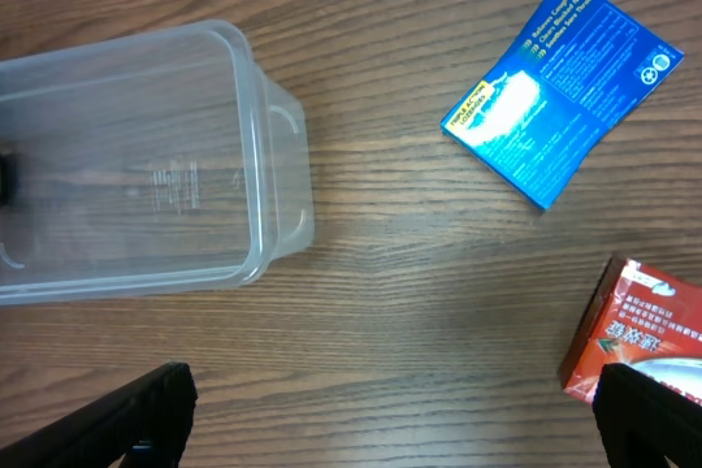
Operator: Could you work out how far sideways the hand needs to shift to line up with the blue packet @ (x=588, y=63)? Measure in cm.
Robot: right: 11.0cm
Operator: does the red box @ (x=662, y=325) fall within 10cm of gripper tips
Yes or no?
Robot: no
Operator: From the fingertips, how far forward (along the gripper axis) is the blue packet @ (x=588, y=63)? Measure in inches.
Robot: around 7.1in
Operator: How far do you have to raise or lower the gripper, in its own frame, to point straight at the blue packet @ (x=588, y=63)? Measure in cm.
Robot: up: 6.0cm
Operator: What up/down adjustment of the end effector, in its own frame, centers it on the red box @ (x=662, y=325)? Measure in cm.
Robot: down: 7.0cm
